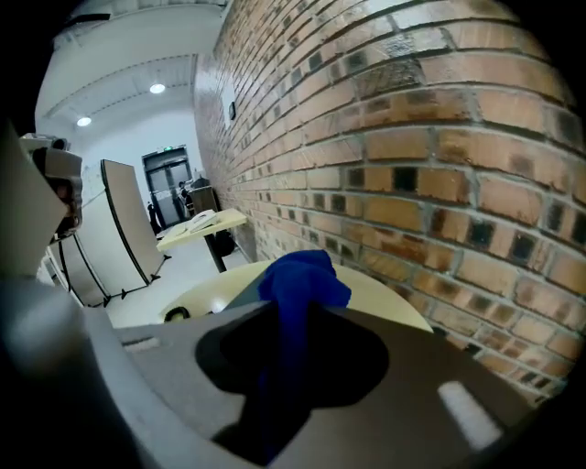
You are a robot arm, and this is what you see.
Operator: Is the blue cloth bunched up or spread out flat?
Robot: The blue cloth is bunched up.
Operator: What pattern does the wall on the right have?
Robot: Brick pattern
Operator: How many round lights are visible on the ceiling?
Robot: There are two round lights on the ceiling.
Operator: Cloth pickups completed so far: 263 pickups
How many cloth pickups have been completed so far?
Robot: 263 pickups
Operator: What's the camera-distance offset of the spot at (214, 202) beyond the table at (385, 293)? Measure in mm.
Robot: approx. 2274mm
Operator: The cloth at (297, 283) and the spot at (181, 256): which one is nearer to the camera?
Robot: the cloth at (297, 283)
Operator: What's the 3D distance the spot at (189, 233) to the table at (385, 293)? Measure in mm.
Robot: approx. 1011mm
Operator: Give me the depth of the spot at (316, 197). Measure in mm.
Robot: approx. 382mm
